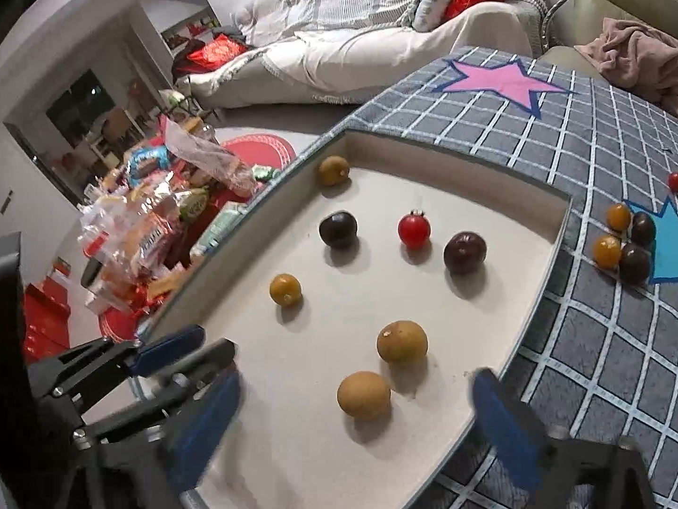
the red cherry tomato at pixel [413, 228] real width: 2.2 centimetres
